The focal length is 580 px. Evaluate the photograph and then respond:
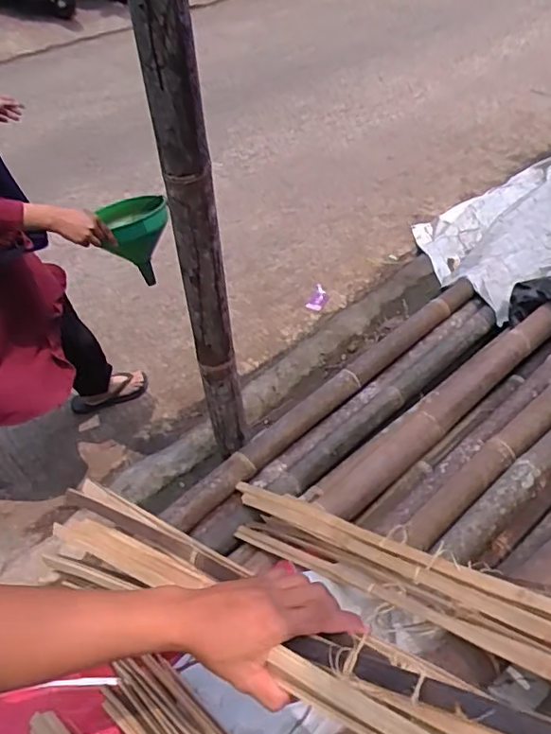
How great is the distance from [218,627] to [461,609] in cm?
48.4

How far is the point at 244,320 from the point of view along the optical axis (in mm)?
2426

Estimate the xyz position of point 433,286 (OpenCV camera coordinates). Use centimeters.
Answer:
(66.5, -34.2, 245.6)

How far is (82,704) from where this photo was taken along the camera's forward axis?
3.367 feet

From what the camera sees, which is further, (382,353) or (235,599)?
(382,353)

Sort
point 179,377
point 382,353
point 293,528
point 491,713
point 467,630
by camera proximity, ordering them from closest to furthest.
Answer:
point 491,713, point 467,630, point 293,528, point 382,353, point 179,377

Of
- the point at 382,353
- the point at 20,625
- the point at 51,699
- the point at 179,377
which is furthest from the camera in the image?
the point at 179,377

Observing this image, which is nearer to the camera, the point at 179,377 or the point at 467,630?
the point at 467,630

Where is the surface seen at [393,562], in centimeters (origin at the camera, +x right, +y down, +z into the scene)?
(20.3, 33.6, 100.1)

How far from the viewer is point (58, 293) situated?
152.0 centimetres

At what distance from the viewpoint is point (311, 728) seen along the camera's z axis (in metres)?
0.828

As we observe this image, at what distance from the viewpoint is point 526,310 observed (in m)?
1.767

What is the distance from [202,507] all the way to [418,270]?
5.293 ft

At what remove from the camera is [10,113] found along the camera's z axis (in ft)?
5.182

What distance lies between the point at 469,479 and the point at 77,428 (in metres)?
1.307

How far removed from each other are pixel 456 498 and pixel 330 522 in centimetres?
31.4

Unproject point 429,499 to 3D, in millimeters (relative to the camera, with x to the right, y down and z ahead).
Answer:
(345, 299, 1306)

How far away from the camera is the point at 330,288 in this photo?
259.1 centimetres

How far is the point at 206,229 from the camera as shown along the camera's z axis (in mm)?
1070

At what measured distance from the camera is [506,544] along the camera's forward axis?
1.165 meters

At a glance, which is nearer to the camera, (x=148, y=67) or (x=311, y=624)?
(x=311, y=624)

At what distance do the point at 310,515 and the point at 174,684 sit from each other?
0.408 meters

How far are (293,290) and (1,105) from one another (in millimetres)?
1359
